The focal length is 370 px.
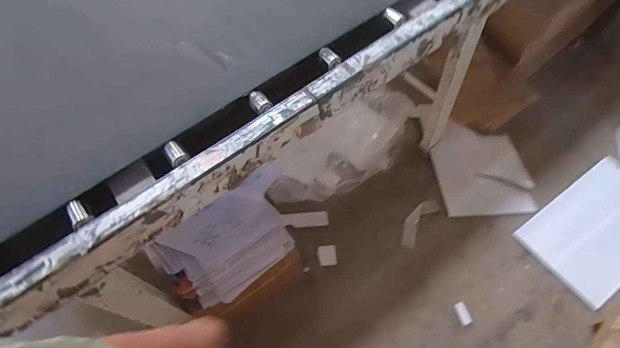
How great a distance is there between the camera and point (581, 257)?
53.49 inches

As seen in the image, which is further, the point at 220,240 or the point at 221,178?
the point at 220,240

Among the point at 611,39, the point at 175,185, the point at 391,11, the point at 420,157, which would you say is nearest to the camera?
the point at 175,185

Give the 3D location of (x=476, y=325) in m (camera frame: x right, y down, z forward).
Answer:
(0.574, 0.521, 1.262)

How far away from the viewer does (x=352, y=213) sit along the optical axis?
4.809 feet

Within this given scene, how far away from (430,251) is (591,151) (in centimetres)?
83.2

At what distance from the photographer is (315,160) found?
1.488 metres

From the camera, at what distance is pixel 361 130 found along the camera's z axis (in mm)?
1529

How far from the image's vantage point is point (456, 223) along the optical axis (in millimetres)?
1435

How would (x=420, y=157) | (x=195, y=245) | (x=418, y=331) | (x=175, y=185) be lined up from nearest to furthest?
1. (x=175, y=185)
2. (x=195, y=245)
3. (x=418, y=331)
4. (x=420, y=157)

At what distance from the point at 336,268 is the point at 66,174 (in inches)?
42.25

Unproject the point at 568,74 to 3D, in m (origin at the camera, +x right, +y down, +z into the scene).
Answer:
(1.369, -0.530, 1.935)

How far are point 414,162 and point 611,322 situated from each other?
0.822 metres

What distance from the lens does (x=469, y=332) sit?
125.1cm

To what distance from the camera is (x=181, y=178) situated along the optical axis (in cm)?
69.4

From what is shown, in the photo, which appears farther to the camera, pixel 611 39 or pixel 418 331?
pixel 611 39

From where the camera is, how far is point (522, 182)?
4.593 feet

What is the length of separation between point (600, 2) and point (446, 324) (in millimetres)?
1761

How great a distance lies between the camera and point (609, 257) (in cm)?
133.2

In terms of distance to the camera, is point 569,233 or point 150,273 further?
point 569,233

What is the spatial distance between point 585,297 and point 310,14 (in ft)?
4.779

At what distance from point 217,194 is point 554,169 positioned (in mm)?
1512

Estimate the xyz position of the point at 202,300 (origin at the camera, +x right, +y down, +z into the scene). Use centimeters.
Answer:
(-30.0, 35.4, 103.5)
